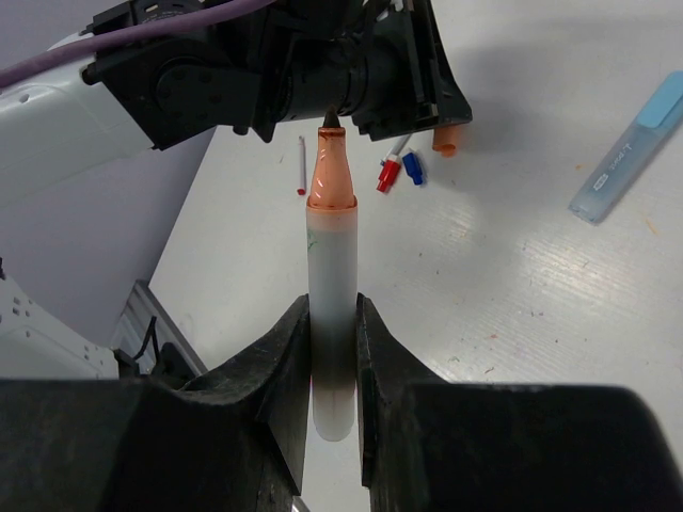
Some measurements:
The Euclidean distance from the thin whitish stick near (303,170) to the dark blue cap near (412,165) measures 17.9cm.
The range from the camera to the thin whitish stick near (303,170) is 55.0cm.
Of the pair the dark blue cap near (412,165) and the orange-tipped pen near (332,267), the one farther out is the dark blue cap.
Between the red cap near (386,176) and the point at (163,379), the distance is 42.8cm.
The segment joining the orange-tipped pen near (332,267) and the point at (85,296) has a length of 78.8cm.
The camera is separated from the red cap near (386,176) by 44.2cm.
Measured from the camera, the point at (163,379) is 59.4cm away.
The estimated distance from the point at (244,260) to the point at (411,205) is 27.3cm.
